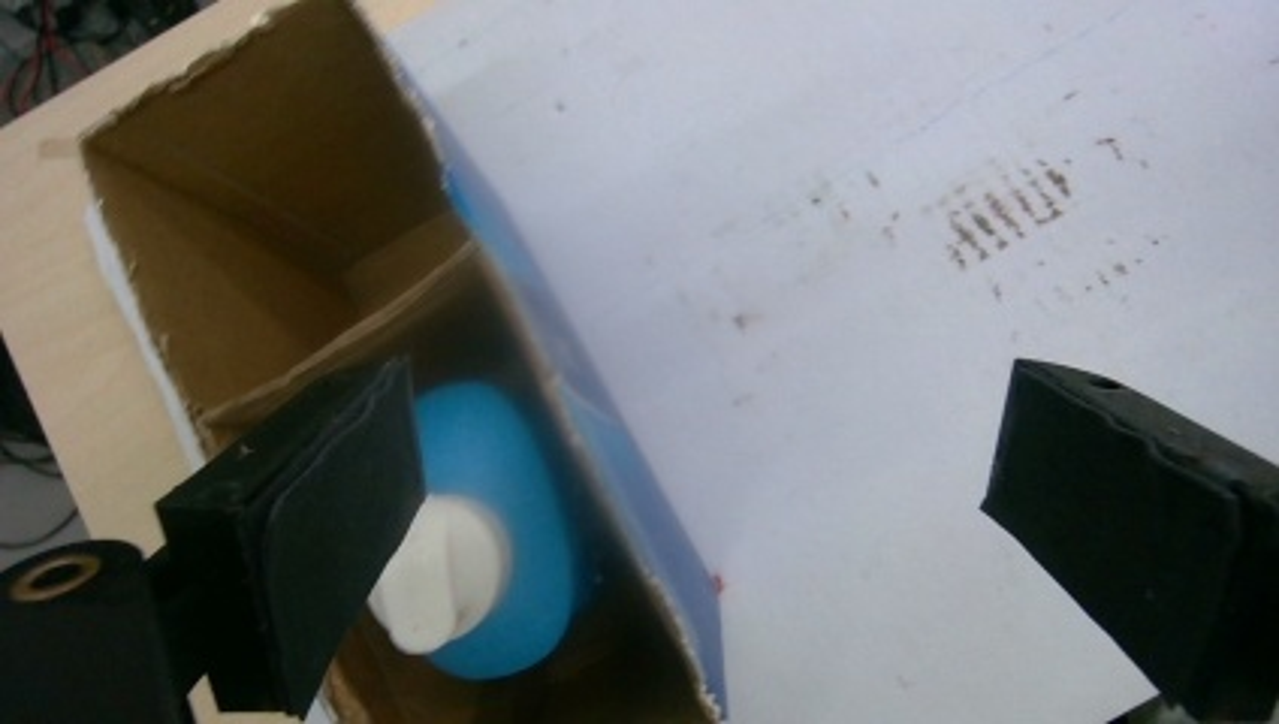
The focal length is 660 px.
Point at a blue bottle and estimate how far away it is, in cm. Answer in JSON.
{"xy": [499, 511], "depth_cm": 16.7}
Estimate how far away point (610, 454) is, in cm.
22.2
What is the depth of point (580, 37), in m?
0.365
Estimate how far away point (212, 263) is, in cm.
23.7
